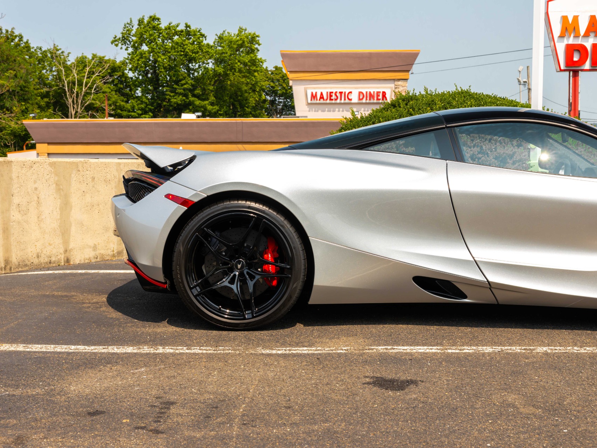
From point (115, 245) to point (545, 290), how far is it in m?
4.80

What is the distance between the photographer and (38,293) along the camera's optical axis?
4.72 metres

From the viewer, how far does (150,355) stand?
10.2 ft

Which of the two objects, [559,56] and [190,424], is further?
[559,56]

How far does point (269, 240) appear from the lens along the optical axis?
3.53 m

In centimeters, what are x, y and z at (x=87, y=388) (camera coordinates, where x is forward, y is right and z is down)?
(265, -96, 75)

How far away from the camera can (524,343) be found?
3327 millimetres

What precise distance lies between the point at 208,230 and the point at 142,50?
201 ft

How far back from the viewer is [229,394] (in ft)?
8.50

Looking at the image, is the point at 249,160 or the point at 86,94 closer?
the point at 249,160

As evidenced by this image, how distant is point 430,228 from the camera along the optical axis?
11.2 feet

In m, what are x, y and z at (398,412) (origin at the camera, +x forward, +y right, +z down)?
(2.41, 0.41, 0.77)

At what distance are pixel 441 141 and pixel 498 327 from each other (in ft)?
3.96

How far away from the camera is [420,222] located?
3.42 m

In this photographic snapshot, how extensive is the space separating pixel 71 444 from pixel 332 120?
30845 millimetres

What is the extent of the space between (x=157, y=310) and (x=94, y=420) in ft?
5.87

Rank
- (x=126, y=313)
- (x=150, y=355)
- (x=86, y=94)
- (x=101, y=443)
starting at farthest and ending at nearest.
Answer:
1. (x=86, y=94)
2. (x=126, y=313)
3. (x=150, y=355)
4. (x=101, y=443)

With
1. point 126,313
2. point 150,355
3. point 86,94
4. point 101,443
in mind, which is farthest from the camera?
point 86,94

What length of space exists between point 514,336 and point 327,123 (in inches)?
1146

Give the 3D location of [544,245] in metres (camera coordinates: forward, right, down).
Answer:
(3.38, 1.41, 0.12)

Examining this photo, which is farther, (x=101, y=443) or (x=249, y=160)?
(x=249, y=160)

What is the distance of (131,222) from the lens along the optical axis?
3.59 meters

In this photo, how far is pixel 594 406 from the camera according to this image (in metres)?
2.47
